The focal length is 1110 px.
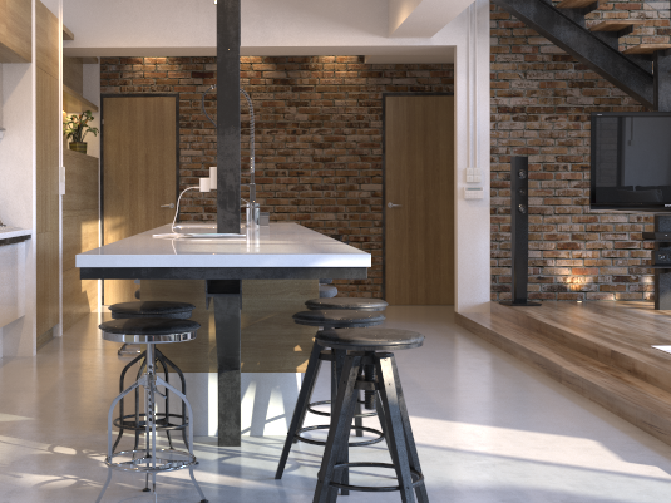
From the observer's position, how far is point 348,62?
36.6 ft

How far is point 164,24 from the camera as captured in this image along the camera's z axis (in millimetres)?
9263

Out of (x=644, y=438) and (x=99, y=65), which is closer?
(x=644, y=438)

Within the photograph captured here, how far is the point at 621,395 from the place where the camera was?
5.62 meters

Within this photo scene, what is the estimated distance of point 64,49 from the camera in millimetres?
9317

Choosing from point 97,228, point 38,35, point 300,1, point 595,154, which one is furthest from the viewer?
point 97,228

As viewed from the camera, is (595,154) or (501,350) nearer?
(501,350)

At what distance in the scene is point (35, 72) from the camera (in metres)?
7.45

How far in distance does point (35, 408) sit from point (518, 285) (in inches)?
186

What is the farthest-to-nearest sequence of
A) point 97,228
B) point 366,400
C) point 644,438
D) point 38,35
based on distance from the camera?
point 97,228
point 38,35
point 644,438
point 366,400

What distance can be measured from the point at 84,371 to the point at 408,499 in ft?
12.3

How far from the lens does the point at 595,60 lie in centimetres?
911

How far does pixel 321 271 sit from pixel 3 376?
4016 mm

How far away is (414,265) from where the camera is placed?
1131 cm

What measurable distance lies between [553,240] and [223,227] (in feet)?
17.7

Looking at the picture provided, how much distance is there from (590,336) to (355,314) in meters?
3.32

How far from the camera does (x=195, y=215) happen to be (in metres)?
11.1

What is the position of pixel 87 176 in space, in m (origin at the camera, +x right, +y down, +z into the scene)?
(-2.28, -0.69, 10.04)

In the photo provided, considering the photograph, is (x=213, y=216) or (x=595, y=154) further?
(x=213, y=216)

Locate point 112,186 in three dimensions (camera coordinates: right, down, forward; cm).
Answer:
(-224, -65, 1101)

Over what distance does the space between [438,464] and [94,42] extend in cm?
589

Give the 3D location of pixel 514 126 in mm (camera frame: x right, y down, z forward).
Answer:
(1502, -1063, 9558)

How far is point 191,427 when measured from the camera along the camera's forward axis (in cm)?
388
